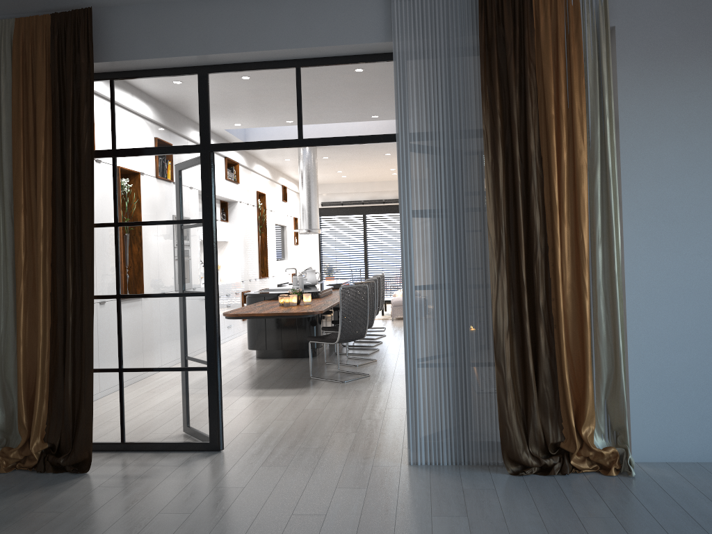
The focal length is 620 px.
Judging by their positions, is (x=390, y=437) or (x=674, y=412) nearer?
(x=674, y=412)

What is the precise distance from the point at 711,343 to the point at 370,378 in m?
3.64

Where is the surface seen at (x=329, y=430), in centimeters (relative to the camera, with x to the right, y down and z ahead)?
(-20, 138, 472)

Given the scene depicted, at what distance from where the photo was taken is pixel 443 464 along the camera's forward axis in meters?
3.86

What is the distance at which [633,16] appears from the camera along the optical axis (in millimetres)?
3817

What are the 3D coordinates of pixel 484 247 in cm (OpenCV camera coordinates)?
(80, -2, 385)

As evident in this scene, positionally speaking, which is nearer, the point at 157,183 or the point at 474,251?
the point at 474,251

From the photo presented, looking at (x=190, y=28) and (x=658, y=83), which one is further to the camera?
(x=190, y=28)

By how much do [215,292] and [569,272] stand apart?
2.35m

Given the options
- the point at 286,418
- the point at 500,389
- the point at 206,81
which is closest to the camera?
the point at 500,389

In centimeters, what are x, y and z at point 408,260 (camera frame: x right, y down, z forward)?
(33, 6, 390)

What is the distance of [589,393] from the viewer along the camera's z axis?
12.0ft

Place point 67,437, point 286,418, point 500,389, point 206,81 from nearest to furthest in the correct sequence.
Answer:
1. point 500,389
2. point 67,437
3. point 206,81
4. point 286,418

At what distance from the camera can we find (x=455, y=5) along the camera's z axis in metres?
3.91

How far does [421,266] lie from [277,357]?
15.7ft

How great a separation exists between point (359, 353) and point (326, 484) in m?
4.72

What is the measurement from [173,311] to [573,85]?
3042 millimetres

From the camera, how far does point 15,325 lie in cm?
417

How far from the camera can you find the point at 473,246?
3883mm

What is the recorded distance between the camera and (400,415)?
5.10 meters

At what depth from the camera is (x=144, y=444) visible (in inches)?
171

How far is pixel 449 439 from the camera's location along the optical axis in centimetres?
386

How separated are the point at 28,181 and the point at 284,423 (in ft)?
8.55
